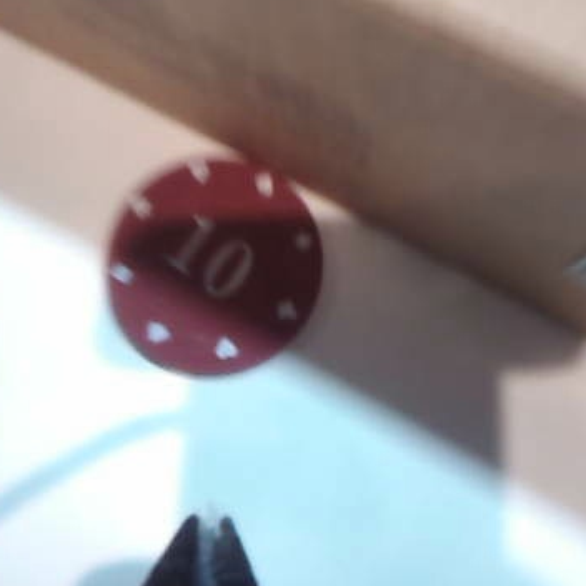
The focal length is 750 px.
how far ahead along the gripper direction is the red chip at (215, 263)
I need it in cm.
Ignoring sideways offset, the red chip at (215, 263) is ahead of the fingertips along the tool axis by 4.7 cm.
